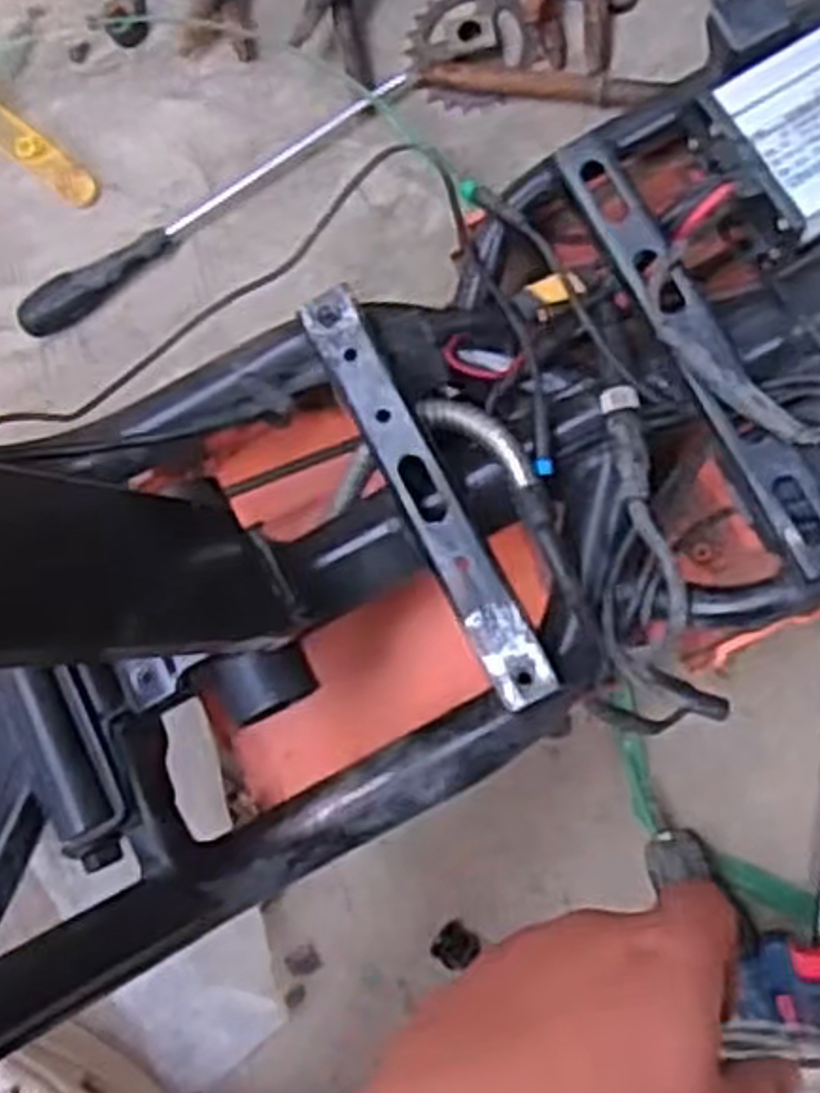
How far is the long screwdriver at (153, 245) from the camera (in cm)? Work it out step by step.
Edges: (16, 319), (419, 82)
True size across the view ≈ 31.7 cm
Apparent size = √((419 − 16)² + (319 − 82)²) = 468 px
Focal length ≈ 1290 px
Depth = focal length × true size ÷ apparent size = 1290 × 31.7 ÷ 468 = 87.4 cm
